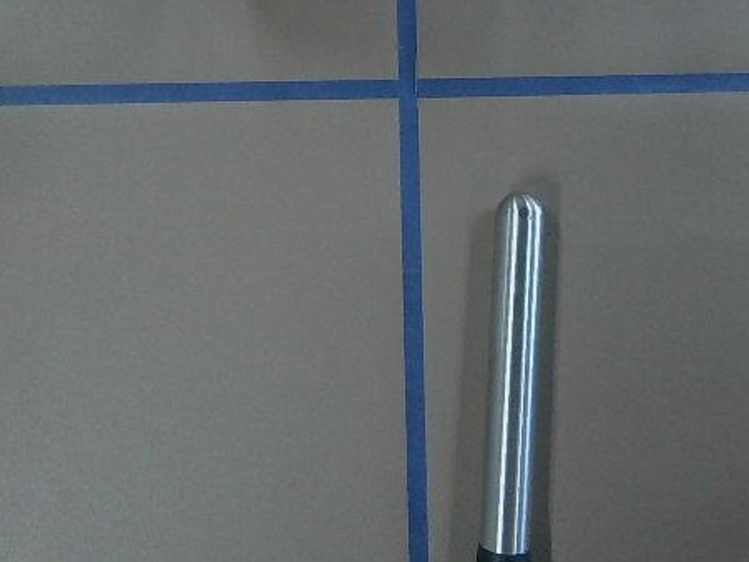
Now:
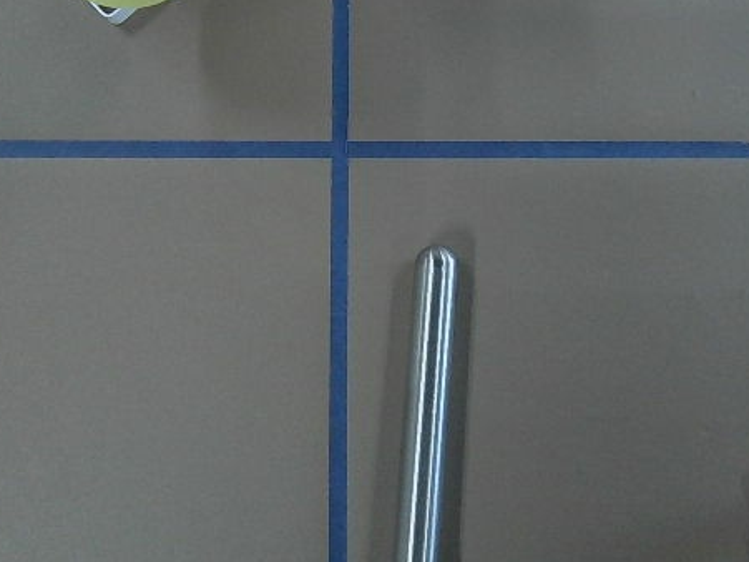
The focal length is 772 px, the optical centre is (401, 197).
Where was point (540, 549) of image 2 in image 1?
[635, 517]
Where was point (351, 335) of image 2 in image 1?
[426, 293]
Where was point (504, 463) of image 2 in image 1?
[595, 427]
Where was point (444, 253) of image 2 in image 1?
[529, 201]
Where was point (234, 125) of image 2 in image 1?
[290, 64]
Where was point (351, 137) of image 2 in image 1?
[420, 74]
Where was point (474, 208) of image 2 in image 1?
[558, 151]
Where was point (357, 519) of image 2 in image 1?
[438, 490]
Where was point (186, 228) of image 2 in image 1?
[241, 180]
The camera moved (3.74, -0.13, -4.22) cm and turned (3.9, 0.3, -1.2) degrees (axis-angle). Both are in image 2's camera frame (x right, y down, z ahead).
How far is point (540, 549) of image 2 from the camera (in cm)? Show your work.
Same point in image 1: (635, 517)
Lens distortion: small
Without the rotation = (635, 517) rotated by (-3.9, -0.3, 1.2) degrees = (630, 585)
Parallax in x = 630 - 540 = 90 px
Pixels from centre = 630 - 401 = 229 px
Depth = (focal length * move right - pixels from centre * move ahead) / parallax = (772 * 3.74 - 229 * (-4.22)) / 90 = (2887.28 - (-966.38)) / 90 = 3853.66 / 90 = 42.8 cm
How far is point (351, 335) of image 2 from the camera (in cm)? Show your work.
Same point in image 1: (426, 293)
Lens distortion: small
Without the rotation = (426, 293) rotated by (-3.9, -0.3, 1.2) degrees = (420, 347)
Parallax in x = 420 - 351 = 69 px
Pixels from centre = 420 - 401 = 19 px
Depth = (focal length * move right - pixels from centre * move ahead) / parallax = (772 * 3.74 - 19 * (-4.22)) / 69 = (2887.28 - (-80.18)) / 69 = 2967.46 / 69 = 43.0 cm
